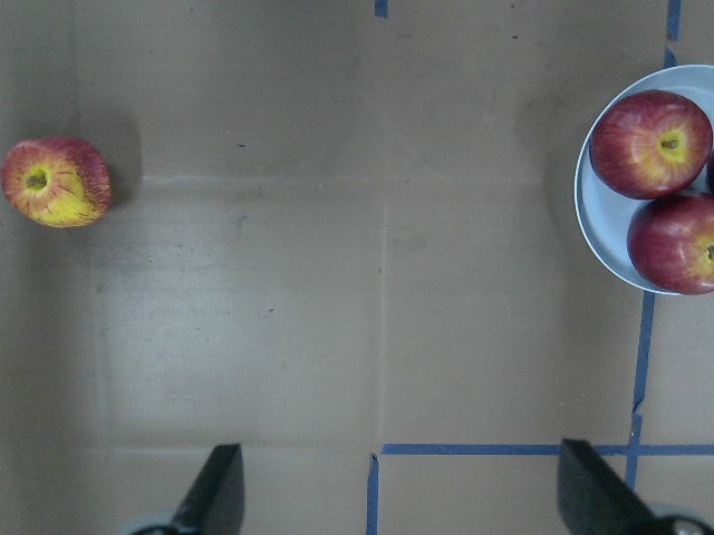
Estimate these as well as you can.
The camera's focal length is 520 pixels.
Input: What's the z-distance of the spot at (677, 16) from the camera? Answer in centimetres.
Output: 41.5 centimetres
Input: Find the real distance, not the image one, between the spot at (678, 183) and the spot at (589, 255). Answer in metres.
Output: 0.096 metres
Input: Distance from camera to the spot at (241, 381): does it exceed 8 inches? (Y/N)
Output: Y
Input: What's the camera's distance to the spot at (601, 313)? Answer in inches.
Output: 17.8 inches
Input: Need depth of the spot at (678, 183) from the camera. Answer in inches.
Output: 14.5 inches
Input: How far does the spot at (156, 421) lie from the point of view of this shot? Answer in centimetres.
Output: 46.6 centimetres
